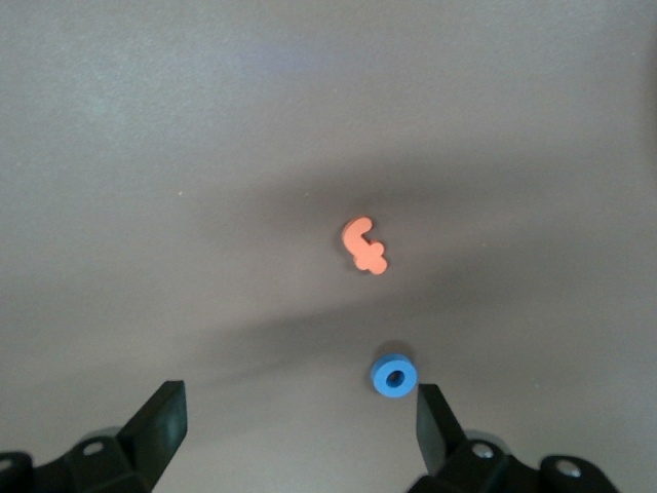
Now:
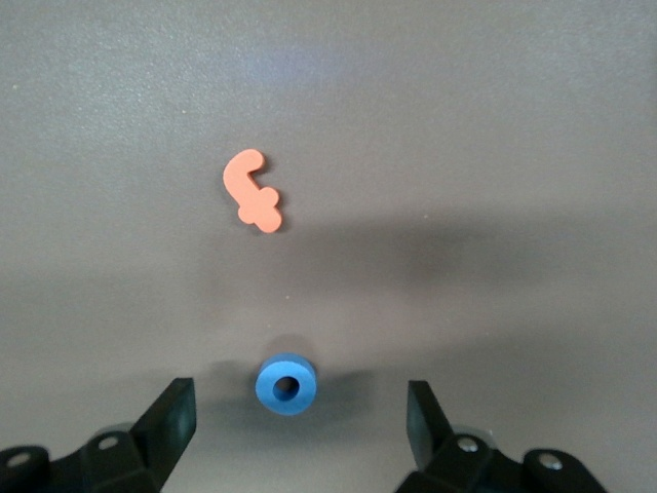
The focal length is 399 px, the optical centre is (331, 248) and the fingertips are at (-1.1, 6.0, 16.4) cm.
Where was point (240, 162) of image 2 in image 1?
[356, 228]
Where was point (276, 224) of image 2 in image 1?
[383, 268]
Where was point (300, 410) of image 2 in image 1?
[405, 392]
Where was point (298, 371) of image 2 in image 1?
[404, 366]
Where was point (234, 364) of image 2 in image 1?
[351, 360]
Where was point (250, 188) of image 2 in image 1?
[363, 245]
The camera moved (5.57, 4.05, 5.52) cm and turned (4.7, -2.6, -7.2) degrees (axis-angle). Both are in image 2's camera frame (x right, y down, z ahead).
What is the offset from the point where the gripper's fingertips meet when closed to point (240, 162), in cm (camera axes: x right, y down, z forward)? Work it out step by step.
Same point in image 1: (356, 228)
Lens distortion: small
With the camera's turn undone = (356, 228) rotated by (-4.7, 2.6, 7.2) degrees = (374, 265)
Parallax in x = 374 - 240 = 134 px
Pixels from centre = 374 - 331 = 43 px
Depth = (focal length · move right - pixels from centre · move ahead) / parallax = (399 · 5.57 - 43 · 5.52) / 134 = (2222.43 - 237.36) / 134 = 1985.07 / 134 = 14.8 cm
Right of the camera = (x - centre x) · depth / focal length = (240 - 331) · 14.8 / 399 = -3.4 cm
Down from the camera = (y - centre y) · depth / focal length = (162 - 248) · 14.8 / 399 = -3.2 cm
Offset = (right, down, depth) - fingertips = (-3.4, -3.2, 14.8) - (-1.1, 6.0, 16.4) = (-2.3, -9.2, -1.6) cm
Is that point where the fingertips would close? no
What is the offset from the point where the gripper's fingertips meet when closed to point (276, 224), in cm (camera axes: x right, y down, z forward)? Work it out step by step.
Same point in image 1: (383, 268)
Lens distortion: small
With the camera's turn undone = (383, 268) rotated by (-4.7, 2.6, 7.2) degrees = (397, 309)
Parallax in x = 397 - 276 = 121 px
Pixels from centre = 397 - 331 = 66 px
Depth = (focal length · move right - pixels from centre · move ahead) / parallax = (399 · 5.57 - 66 · 5.52) / 121 = (2222.43 - 364.32) / 121 = 1858.11 / 121 = 15.4 cm
Right of the camera = (x - centre x) · depth / focal length = (276 - 331) · 15.4 / 399 = -2.1 cm
Down from the camera = (y - centre y) · depth / focal length = (224 - 248) · 15.4 / 399 = -0.9 cm
Offset = (right, down, depth) - fingertips = (-2.1, -0.9, 15.4) - (-1.1, 6.0, 16.4) = (-1.0, -6.9, -1.0) cm
Is that point where the fingertips would close? no
